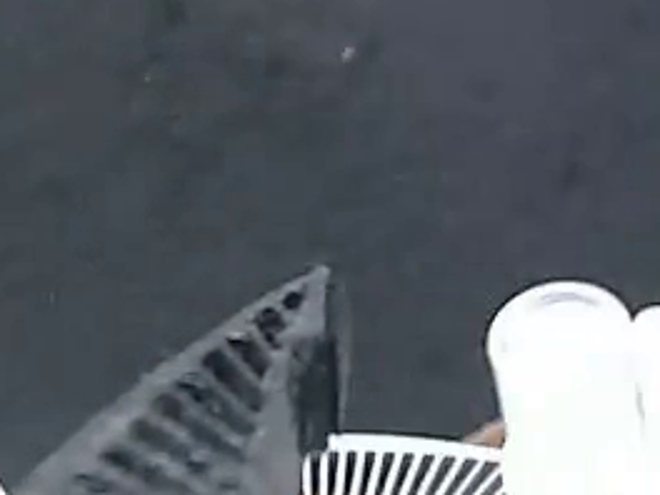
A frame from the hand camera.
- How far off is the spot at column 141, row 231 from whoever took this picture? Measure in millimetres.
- 415 millimetres.
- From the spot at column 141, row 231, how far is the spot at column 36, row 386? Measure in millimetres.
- 64 millimetres.
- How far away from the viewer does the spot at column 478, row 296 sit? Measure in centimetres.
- 40.5 centimetres.
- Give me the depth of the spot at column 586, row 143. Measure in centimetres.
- 44.3 centimetres.
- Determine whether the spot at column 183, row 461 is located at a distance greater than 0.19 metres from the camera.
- No.
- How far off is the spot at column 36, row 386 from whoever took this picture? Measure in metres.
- 0.385 metres.
